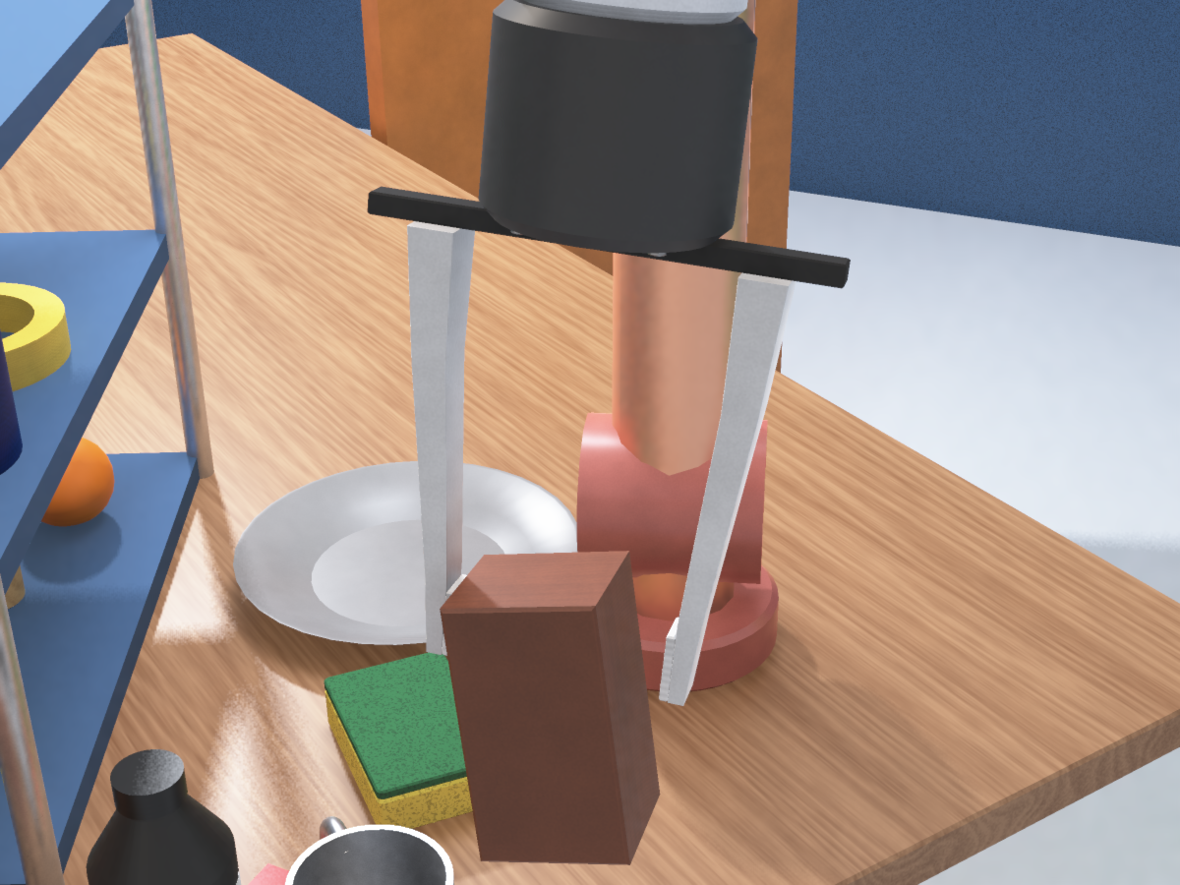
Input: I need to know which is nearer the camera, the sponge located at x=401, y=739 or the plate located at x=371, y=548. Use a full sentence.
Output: When the sponge located at x=401, y=739 and the plate located at x=371, y=548 are compared by distance to the camera, the closer is the sponge.
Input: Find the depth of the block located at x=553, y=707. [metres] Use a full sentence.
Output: The camera's distance to the block located at x=553, y=707 comes out to 0.452 metres.
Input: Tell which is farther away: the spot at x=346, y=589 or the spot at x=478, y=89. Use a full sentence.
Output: Between the spot at x=346, y=589 and the spot at x=478, y=89, the greater distance from the camera belongs to the spot at x=478, y=89.
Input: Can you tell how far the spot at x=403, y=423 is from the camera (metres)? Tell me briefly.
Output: The spot at x=403, y=423 sits 1.303 metres from the camera.
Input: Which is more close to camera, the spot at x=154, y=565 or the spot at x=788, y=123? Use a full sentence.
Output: Between the spot at x=154, y=565 and the spot at x=788, y=123, the one more in the foreground is the spot at x=154, y=565.
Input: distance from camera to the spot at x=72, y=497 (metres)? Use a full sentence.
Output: The distance from the camera to the spot at x=72, y=497 is 1.110 metres.
